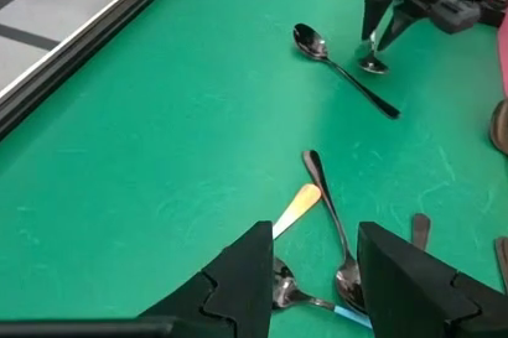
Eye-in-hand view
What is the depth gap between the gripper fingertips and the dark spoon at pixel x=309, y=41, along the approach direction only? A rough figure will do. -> 41 cm.
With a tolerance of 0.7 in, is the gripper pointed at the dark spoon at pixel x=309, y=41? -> No.
